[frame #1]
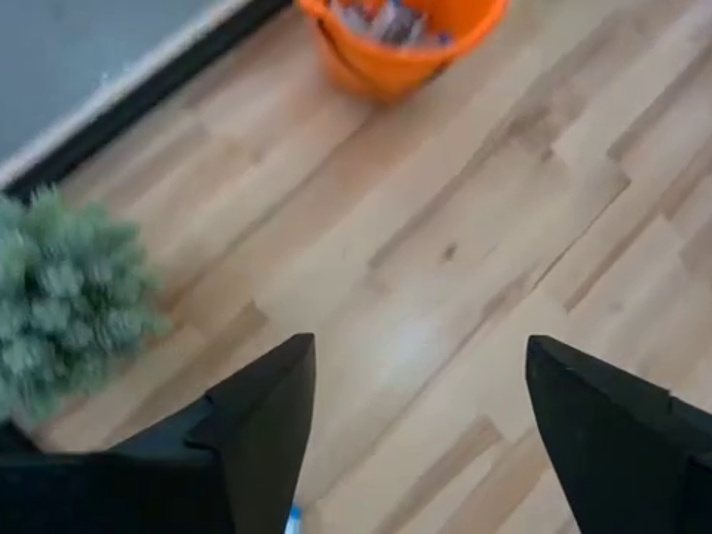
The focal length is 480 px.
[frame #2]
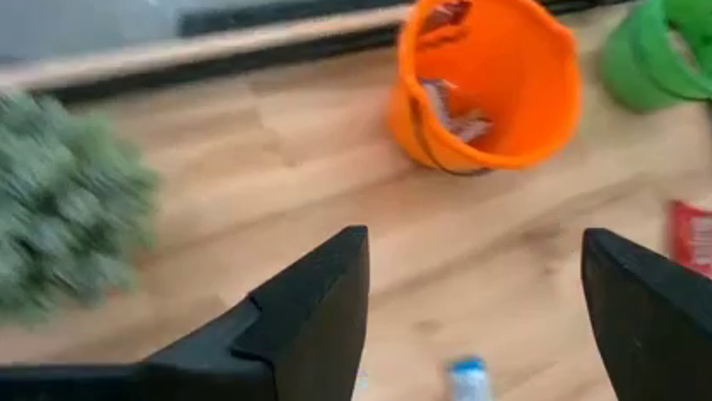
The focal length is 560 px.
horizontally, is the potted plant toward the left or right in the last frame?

Left

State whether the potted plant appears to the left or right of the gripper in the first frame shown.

Left

